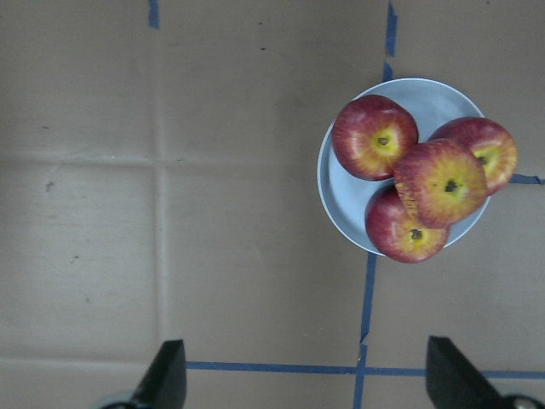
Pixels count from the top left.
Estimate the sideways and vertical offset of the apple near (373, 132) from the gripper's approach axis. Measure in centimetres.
right by 7.2 centimetres; up by 10.2 centimetres

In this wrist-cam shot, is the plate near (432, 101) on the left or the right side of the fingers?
right

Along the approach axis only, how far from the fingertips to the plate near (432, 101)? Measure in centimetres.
25.8 centimetres

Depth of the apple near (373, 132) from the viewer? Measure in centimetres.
34.3 centimetres

